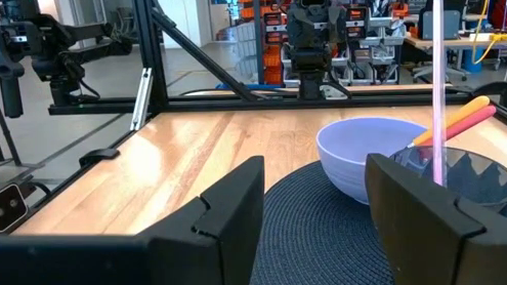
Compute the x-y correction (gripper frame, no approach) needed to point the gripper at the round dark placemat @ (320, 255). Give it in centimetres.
right: 2.6 centimetres / down: 19.5 centimetres
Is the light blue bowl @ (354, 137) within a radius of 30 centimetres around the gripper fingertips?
no
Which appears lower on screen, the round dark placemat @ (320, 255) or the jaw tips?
the round dark placemat @ (320, 255)
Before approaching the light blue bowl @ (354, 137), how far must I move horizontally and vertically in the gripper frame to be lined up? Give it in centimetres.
right: 9.0 centimetres / down: 14.6 centimetres
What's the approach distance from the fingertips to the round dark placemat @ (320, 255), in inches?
roughly 6.3 inches
